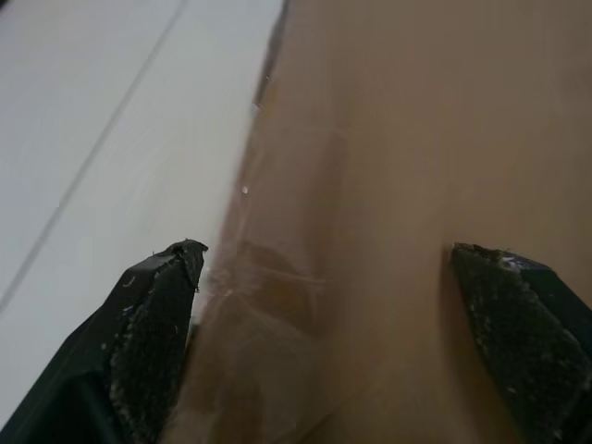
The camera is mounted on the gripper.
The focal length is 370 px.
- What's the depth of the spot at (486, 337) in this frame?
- Approximately 8.2 cm
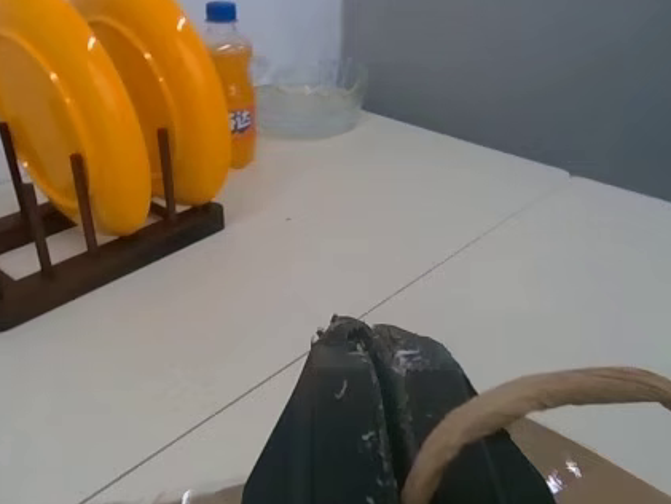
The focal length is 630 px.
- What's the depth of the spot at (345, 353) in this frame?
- Approximately 7.9 cm
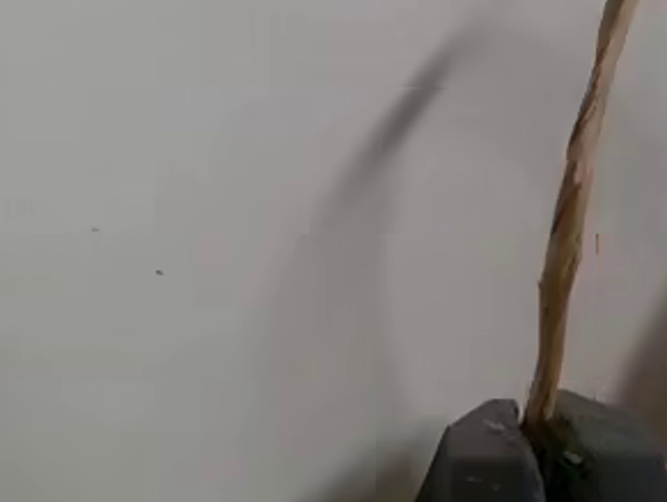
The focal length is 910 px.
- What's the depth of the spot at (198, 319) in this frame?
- Approximately 9.0 cm
